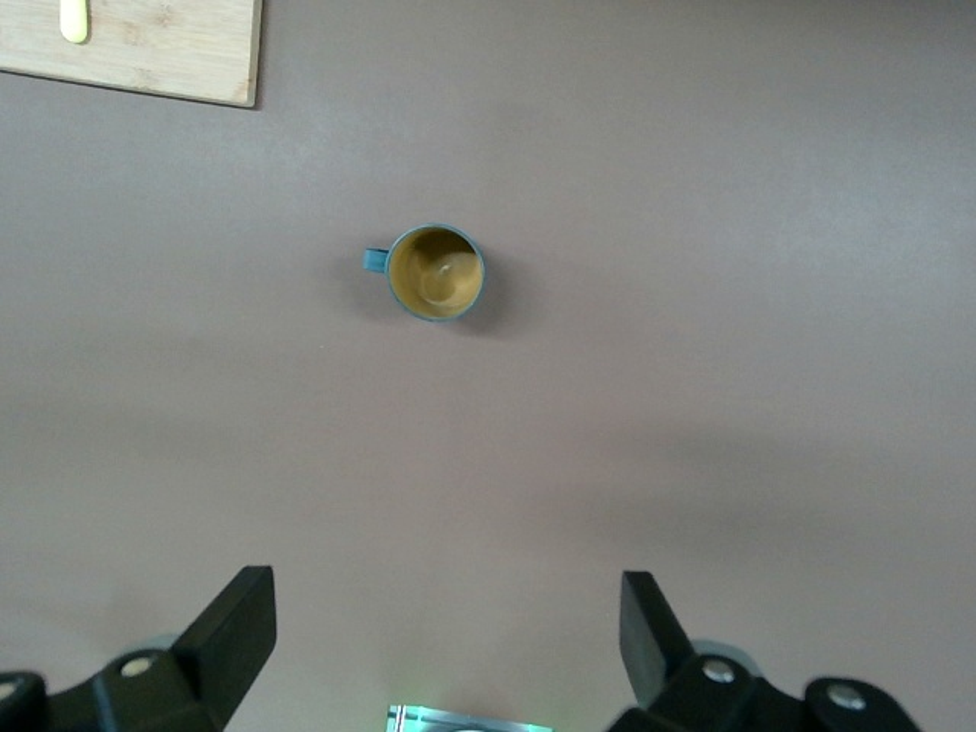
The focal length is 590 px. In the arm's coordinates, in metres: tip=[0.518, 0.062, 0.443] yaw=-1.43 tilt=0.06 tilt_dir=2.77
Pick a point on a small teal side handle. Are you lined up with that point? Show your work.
Small teal side handle: at (374, 258)
Going straight down, the gripper lands at: (489, 354)
Error right in the picture ≈ -0.095 m
Error up in the picture ≈ 0.097 m
Picture right, in the arm's axes = (cos(yaw), sin(yaw)) = (cos(-1.43), sin(-1.43)) = (0.140, -0.990)
Picture up, in the arm's axes = (-sin(yaw), cos(yaw)) = (0.990, 0.140)
Move = error right · picture right + error up · picture up = -0.095 · (0.140, -0.990) + 0.097 · (0.990, 0.140) = (0.083, 0.108) m
Goal = tip + move = (0.518, 0.062) + (0.083, 0.108) = (0.601, 0.170) m
Distance to move = √(0.083² + 0.108²) = 0.136 m
Lined up (within 0.02 m)? 0.136 ≥ 0.02, so no
